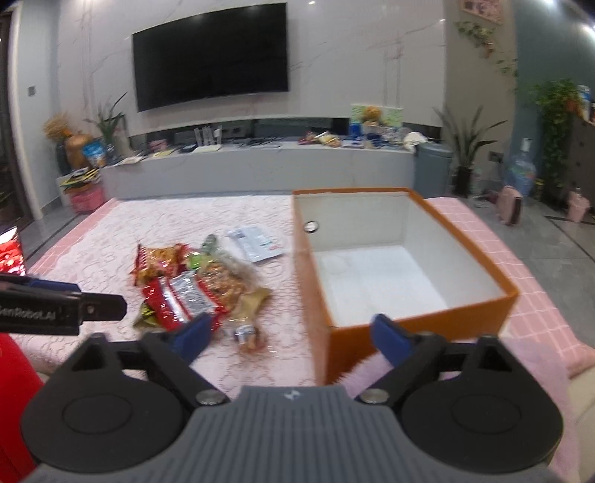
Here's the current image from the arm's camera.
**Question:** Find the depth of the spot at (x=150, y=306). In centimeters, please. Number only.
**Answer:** 33.8

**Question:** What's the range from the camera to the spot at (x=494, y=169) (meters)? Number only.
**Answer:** 1.857

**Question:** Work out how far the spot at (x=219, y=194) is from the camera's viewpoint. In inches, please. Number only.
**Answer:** 74.7

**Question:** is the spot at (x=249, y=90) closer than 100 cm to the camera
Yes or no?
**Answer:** no

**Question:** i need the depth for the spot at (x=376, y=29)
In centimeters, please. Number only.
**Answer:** 141.0

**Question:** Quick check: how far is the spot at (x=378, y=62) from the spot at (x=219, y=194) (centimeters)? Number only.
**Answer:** 146.8

